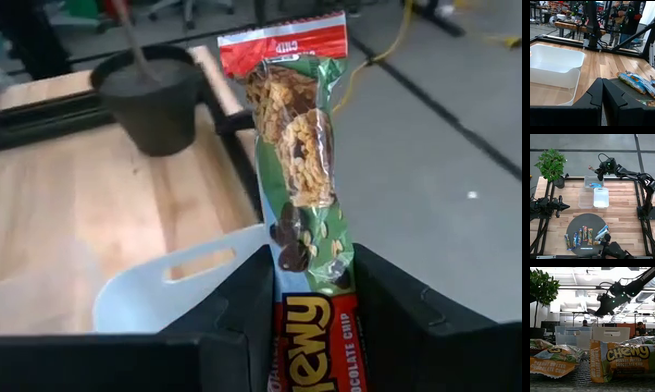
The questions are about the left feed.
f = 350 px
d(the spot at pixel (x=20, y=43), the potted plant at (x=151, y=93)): 62.0 cm
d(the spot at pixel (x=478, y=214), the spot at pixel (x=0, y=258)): 146.6 cm
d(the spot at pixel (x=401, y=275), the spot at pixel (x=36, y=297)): 35.2 cm
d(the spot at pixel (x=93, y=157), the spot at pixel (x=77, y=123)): 6.8 cm
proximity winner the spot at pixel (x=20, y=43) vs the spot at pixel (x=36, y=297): The spot at pixel (x=36, y=297)
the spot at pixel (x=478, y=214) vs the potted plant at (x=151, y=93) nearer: The potted plant at (x=151, y=93)
